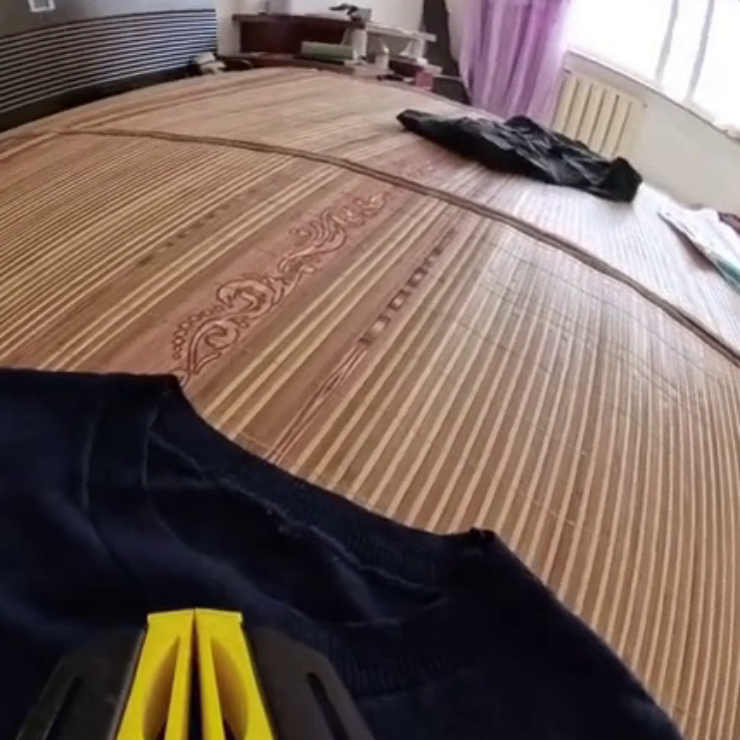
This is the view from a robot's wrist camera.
[request] Distance of pixel <410, 395> from the lens? Round it. Say it as you would aloud.
[reply] thirty-five centimetres
[request] how far pixel <433, 213> from pixel <237, 220>
Round it. Say it as you would aloud.
[reply] twenty-four centimetres
[request] Can you see whether pixel <237, 220> or pixel <433, 213> is farther from the camera?
[reply] pixel <433, 213>
[request] farther from camera: pixel <70, 339> or pixel <258, 191>?
[reply] pixel <258, 191>
[request] Is pixel <467, 165> nearer to the camera than pixel <61, 376>, or the other way round?
[reply] pixel <61, 376>
